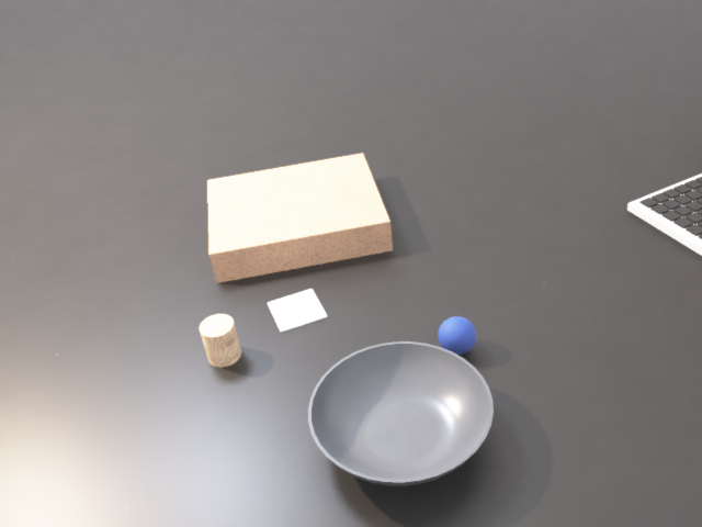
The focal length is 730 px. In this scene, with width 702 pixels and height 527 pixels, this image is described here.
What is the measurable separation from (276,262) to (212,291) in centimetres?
8.8

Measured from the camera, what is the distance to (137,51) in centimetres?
166.2

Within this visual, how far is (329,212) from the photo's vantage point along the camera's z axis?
938 mm

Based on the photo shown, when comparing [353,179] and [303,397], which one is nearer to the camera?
[303,397]

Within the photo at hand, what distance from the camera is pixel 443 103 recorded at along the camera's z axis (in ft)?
4.169

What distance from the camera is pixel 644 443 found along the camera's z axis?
65.7 centimetres

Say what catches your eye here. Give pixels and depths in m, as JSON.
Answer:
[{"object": "tile", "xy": [296, 310], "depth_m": 0.856}, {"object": "bowl", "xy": [400, 413], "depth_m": 0.710}, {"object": "ball", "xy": [456, 335], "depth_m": 0.747}, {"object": "cylinder", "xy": [221, 340], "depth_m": 0.773}]

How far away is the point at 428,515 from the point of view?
0.621 meters

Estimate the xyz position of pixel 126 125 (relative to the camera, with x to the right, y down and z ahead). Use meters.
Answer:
(-0.413, -0.253, 1.336)

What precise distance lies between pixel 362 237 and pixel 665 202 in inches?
15.37

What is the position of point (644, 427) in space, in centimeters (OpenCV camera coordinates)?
(27.1, 15.2, 67.1)

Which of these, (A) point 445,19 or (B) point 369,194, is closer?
(B) point 369,194

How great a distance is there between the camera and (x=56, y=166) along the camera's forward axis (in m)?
1.231

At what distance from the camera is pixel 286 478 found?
667 mm

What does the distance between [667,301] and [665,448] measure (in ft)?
0.688

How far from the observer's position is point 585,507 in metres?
0.611

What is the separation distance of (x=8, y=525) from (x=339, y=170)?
596 mm

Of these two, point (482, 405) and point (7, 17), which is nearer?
point (482, 405)
